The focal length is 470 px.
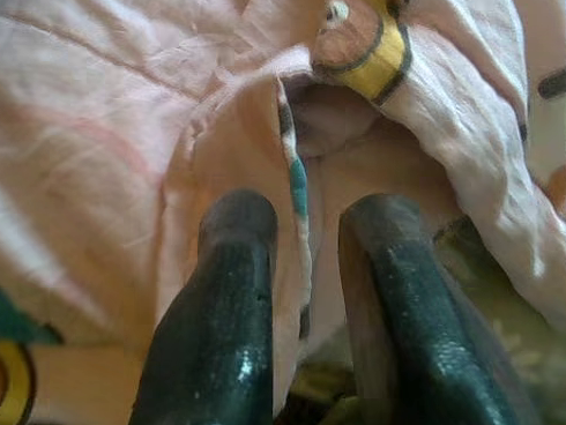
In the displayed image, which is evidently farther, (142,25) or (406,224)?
(142,25)

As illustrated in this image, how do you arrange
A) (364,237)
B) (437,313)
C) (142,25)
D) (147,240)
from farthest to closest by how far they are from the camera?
(142,25) > (147,240) > (364,237) > (437,313)

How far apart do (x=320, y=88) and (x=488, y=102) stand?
7.0 cm

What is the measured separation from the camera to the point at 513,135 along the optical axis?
0.202 m

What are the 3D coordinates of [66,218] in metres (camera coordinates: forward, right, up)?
(0.226, -0.106, -0.003)

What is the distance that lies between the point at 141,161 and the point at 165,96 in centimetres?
4.1

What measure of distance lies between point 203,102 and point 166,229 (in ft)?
0.205

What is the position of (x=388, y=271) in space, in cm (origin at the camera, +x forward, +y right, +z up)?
(7.0, 1.6, -0.9)

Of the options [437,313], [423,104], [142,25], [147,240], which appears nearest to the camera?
[437,313]

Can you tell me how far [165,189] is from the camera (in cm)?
22.0

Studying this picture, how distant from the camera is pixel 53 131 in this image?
22.5 cm

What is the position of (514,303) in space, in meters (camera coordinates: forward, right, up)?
(0.254, 0.126, -0.049)

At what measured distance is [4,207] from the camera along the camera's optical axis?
228mm

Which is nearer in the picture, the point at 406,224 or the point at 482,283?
the point at 406,224

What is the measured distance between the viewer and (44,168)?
225mm

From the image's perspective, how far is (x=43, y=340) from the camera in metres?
0.250

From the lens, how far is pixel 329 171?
22.5 centimetres

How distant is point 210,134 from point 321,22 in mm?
65

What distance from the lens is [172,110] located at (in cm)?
24.1

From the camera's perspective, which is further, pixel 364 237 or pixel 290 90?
pixel 290 90

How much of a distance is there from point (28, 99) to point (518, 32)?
0.779ft

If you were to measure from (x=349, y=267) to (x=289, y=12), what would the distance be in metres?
0.177

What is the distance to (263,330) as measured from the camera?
6.4 cm
